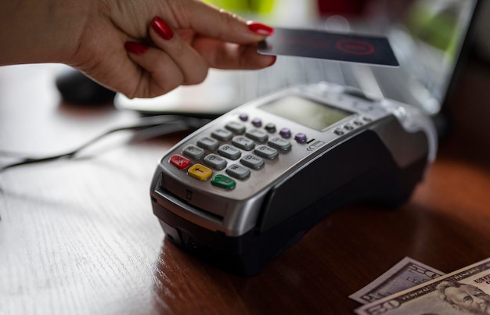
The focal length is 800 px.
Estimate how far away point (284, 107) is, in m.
0.533
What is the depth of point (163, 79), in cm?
55.2
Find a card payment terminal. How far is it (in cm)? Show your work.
Location: (286, 171)
Opposite edges: (157, 216), (430, 119)
Size in pixels = √((430 − 157)² + (216 − 119)²) = 290 px
Real size ≈ 17.2 cm
Depth = focal length × real size ÷ size in pixels = 800 × 17.2 ÷ 290 = 47.4 cm
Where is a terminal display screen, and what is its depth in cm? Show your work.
Location: (306, 112)
Opposite edges: (260, 106), (351, 114)
Size in pixels = √((351 − 260)² + (114 − 106)²) = 91 px
Real size ≈ 6.0 cm
Depth = focal length × real size ÷ size in pixels = 800 × 6.0 ÷ 91 = 52.7 cm
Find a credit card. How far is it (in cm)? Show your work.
Location: (329, 46)
Opposite edges: (261, 41), (394, 54)
Size in pixels = √((394 − 261)² + (54 − 41)²) = 134 px
Real size ≈ 8.9 cm
Depth = focal length × real size ÷ size in pixels = 800 × 8.9 ÷ 134 = 53.1 cm
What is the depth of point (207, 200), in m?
0.446
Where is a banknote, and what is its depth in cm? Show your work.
Location: (396, 280)
Opposite edges: (351, 298), (434, 268)
Size in pixels = √((434 − 351)² + (298 − 268)²) = 88 px
Real size ≈ 5.1 cm
Depth = focal length × real size ÷ size in pixels = 800 × 5.1 ÷ 88 = 46.4 cm
